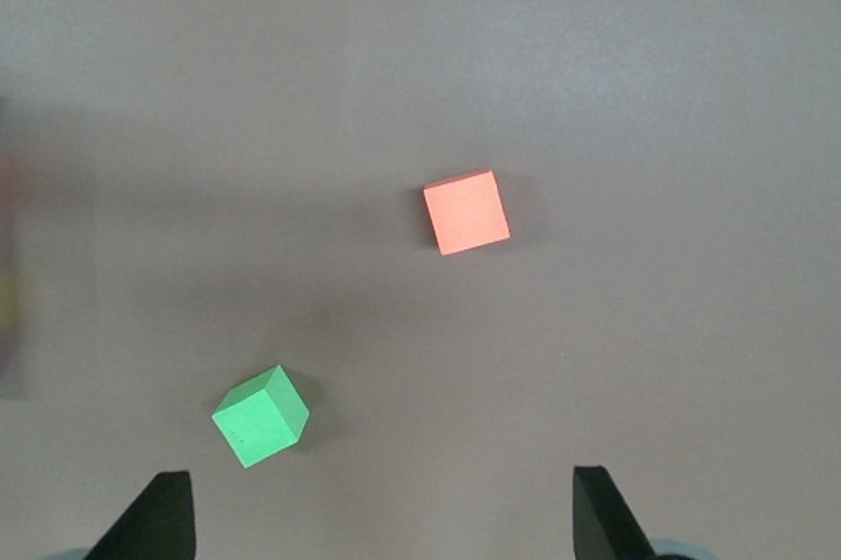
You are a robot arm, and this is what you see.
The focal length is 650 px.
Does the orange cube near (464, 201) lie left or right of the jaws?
Right
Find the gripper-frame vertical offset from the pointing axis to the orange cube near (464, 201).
5.1 centimetres up
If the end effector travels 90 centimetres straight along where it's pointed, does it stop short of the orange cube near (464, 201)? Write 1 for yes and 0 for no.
0
